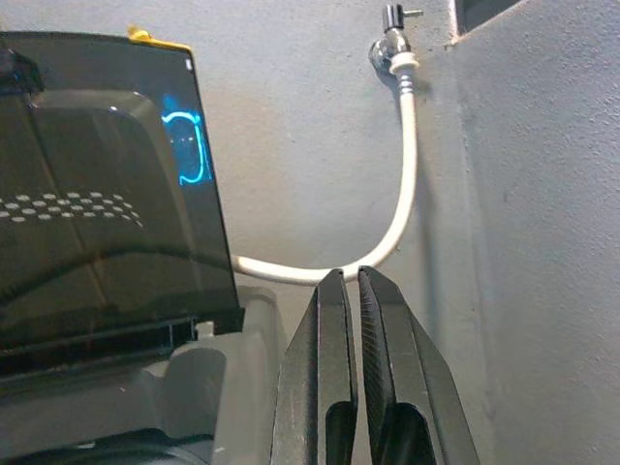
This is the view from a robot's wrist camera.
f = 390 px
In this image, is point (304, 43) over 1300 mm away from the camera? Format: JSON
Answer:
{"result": false}
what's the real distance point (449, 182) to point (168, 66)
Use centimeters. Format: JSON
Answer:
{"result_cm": 41.7}
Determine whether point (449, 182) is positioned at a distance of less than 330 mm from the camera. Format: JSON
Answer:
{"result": false}
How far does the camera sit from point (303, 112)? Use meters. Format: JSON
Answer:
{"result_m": 0.554}
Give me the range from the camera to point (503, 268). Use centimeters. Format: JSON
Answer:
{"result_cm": 54.8}
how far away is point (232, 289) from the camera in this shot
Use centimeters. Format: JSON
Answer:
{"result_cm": 38.7}
